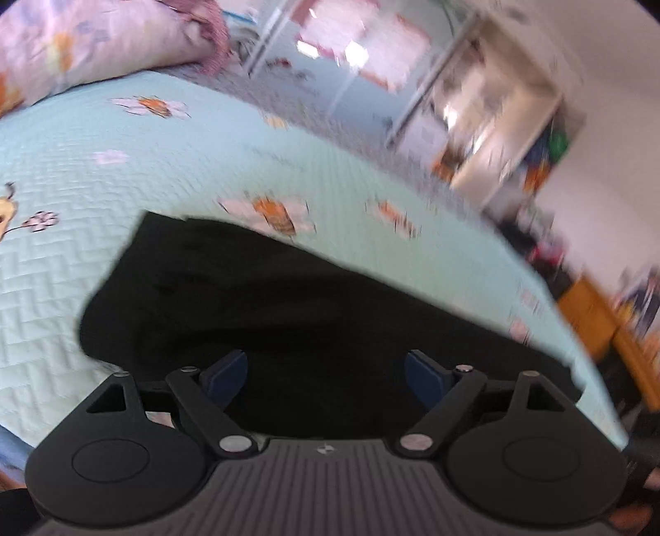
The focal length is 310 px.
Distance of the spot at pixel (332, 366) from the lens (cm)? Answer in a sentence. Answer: The distance between the lens and the spot at pixel (332, 366) is 24.7 cm.
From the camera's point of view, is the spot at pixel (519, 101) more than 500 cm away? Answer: nope
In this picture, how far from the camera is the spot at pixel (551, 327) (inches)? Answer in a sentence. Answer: The spot at pixel (551, 327) appears at a camera distance of 32.2 in.
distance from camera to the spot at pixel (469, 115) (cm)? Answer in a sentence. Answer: The camera sees the spot at pixel (469, 115) at a depth of 266.4 cm.
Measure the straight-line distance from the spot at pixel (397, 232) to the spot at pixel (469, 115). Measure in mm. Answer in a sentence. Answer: The spot at pixel (397, 232) and the spot at pixel (469, 115) sit about 2985 mm from each other.
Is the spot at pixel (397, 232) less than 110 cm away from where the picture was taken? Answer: yep
